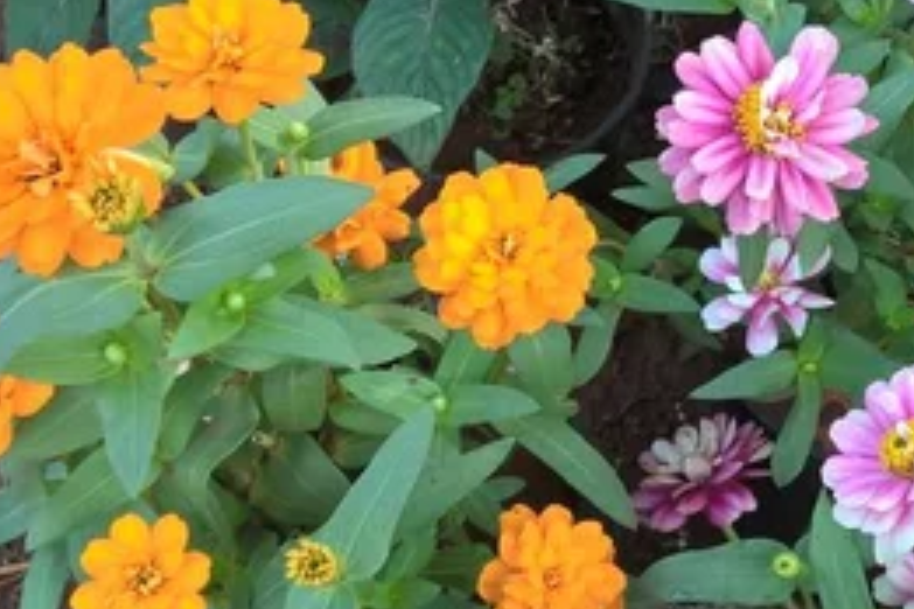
The real-world width of the pink zinnia flower at 765,131 is close to 0.045 m.
The true width of the green leaf at 246,229 is 0.016 m.
The depth at the green leaf at 246,229 is 0.569 m.
